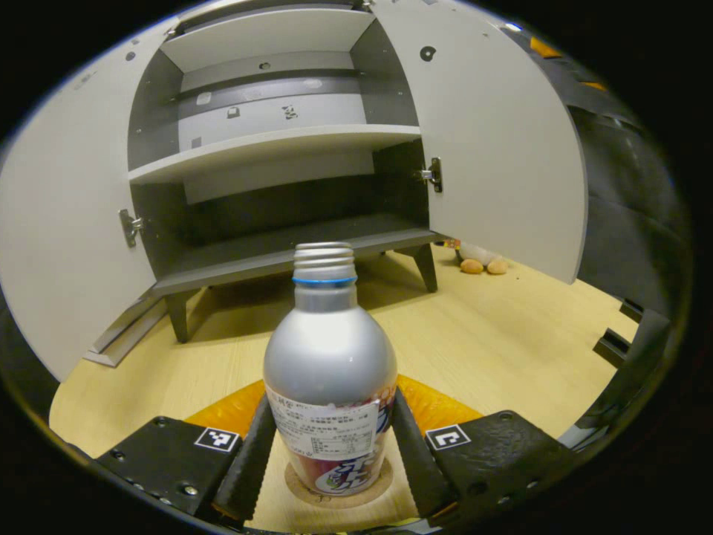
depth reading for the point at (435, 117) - 254 millimetres
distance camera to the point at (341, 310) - 98 millimetres
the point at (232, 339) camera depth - 313 millimetres
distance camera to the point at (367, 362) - 88 millimetres
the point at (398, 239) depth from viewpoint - 319 millimetres
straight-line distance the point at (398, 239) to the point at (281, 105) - 495 millimetres
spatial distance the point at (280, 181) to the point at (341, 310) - 488 millimetres
